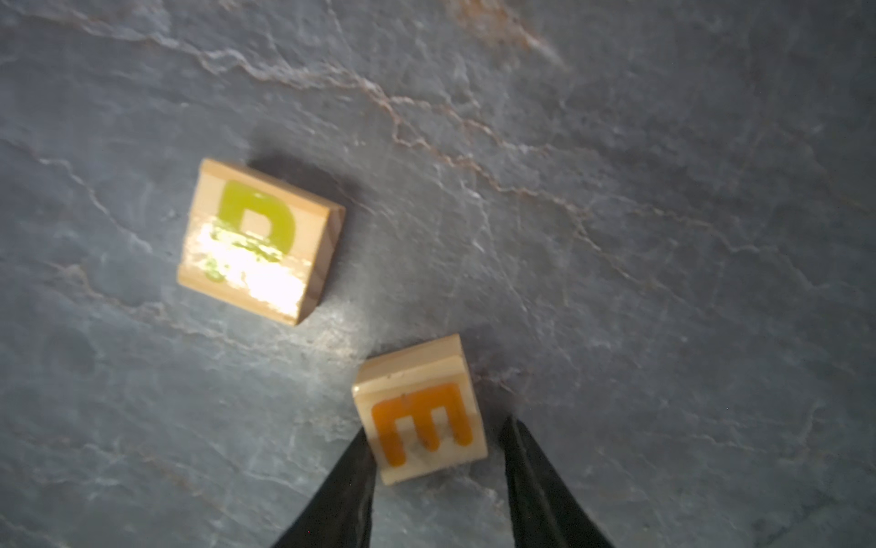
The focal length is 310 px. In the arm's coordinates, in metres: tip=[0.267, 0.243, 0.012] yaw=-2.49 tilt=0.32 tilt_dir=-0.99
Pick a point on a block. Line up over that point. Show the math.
Block: at (415, 400)
Going straight down, the gripper lands at: (440, 443)
Offset right in the picture: about -0.007 m
Offset up in the picture: about 0.020 m
Picture right, in the arm's axes = (cos(yaw), sin(yaw)) = (cos(-2.49), sin(-2.49)) = (-0.795, -0.606)
Picture up, in the arm's axes = (-sin(yaw), cos(yaw)) = (0.606, -0.795)
Move = offset right * picture right + offset up * picture up = -0.007 * (-0.795, -0.606) + 0.020 * (0.606, -0.795) = (0.018, -0.012) m
New position = tip + move = (0.267, 0.243) + (0.018, -0.012) = (0.285, 0.231) m
Length of the move = sqrt(0.018^2 + (-0.012)^2) = 0.022 m
Lined up already (within 0.02 m)? 0.022 >= 0.02, so no
